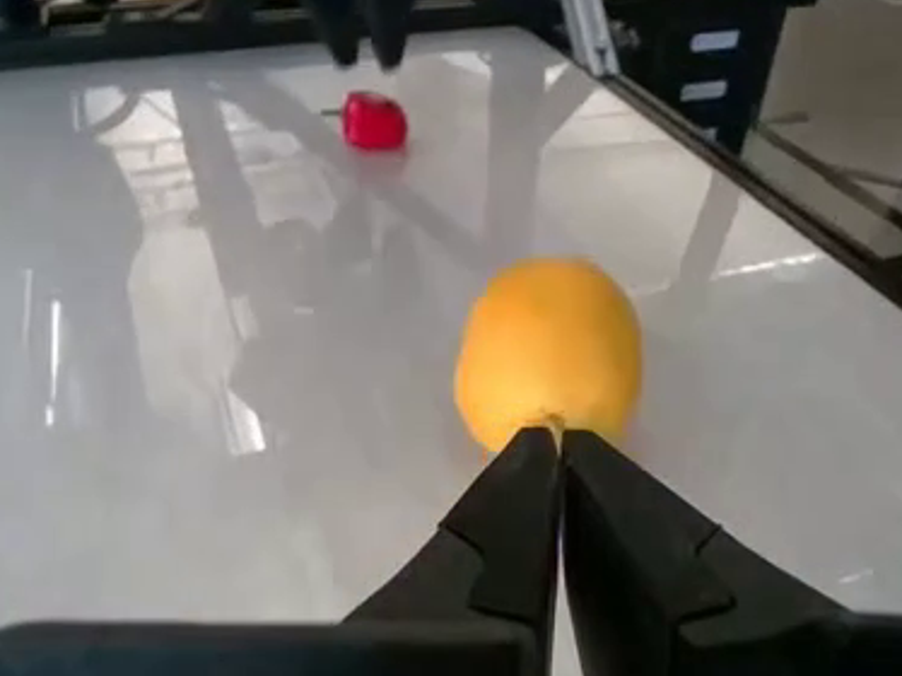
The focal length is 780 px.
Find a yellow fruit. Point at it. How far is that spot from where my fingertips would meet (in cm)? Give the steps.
Where the fingertips would meet: pixel (564, 469), depth ≈ 11.0 cm
Yellow fruit: pixel (546, 356), depth ≈ 21.1 cm
Ahead = object depth - fingertip depth = 21.1 - 11.0 = 10.1 cm
Right of the fingertips ≈ 0.4 cm
Down from the fingertips ≈ -1.3 cm
Total distance = √(ahead² + right² + down²) = √(10.1² + 0.4² + (-1.3)²) = 10.2 cm
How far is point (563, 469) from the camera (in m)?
0.091
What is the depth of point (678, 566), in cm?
6.6
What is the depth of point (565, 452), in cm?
9.6
